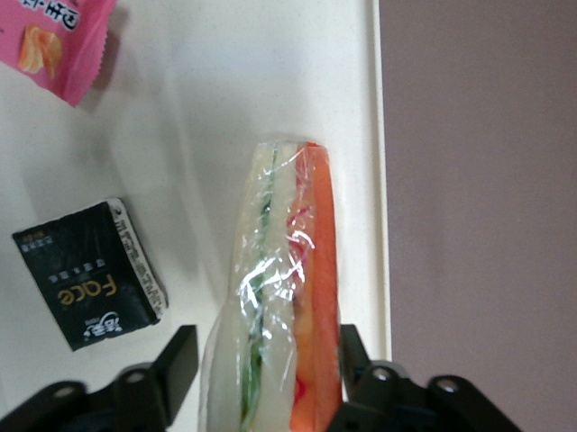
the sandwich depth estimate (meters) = 0.138
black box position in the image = 90,286
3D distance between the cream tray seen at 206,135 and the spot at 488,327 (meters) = 0.216
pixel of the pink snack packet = 64,35
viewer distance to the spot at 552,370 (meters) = 0.234
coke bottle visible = No
